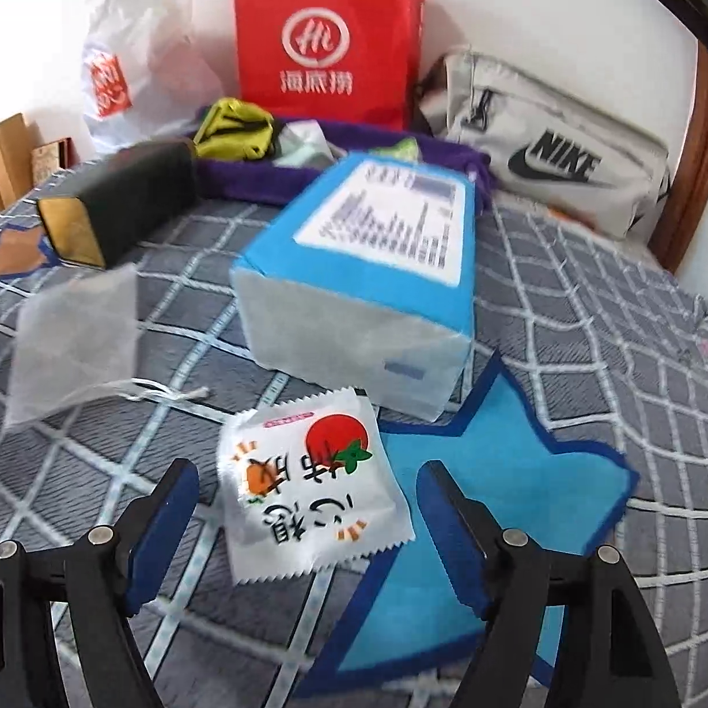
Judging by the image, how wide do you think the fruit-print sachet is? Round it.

6 cm

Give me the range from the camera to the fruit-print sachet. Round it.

12 cm

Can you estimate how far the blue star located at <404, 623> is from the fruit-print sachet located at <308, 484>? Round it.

6 cm

